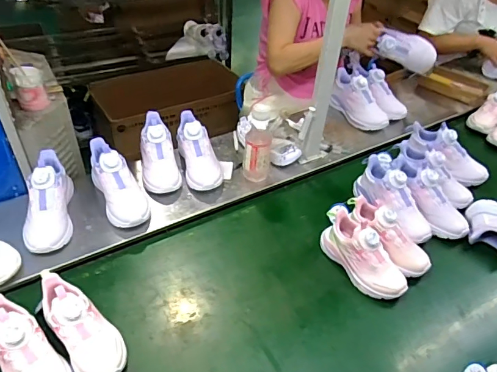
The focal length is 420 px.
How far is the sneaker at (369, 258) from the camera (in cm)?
83.0
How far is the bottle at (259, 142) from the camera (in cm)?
96.4
